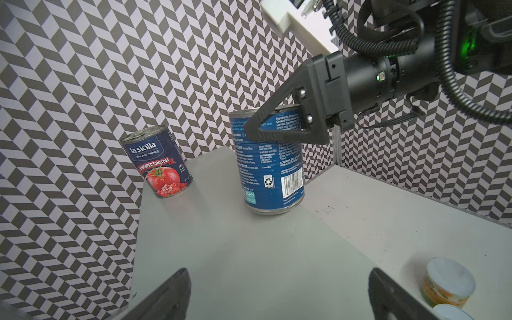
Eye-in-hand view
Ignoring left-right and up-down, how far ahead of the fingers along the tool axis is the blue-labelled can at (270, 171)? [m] Still 0.13 m.
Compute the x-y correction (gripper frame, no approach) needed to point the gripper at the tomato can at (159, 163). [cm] Move the gripper 20 cm left and 3 cm down.
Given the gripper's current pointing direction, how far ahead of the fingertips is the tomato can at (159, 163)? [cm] It's 22 cm.
